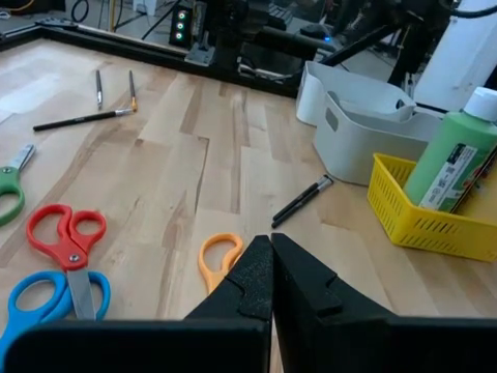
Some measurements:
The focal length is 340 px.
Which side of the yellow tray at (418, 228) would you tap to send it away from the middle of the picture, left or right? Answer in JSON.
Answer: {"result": "left"}
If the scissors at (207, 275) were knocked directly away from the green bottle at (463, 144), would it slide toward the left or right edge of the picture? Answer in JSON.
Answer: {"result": "left"}
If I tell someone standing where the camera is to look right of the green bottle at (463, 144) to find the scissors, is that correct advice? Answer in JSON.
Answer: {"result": "no"}
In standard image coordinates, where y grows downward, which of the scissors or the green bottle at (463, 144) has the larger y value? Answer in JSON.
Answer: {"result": "the scissors"}
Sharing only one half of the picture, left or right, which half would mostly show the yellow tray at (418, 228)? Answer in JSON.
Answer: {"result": "right"}
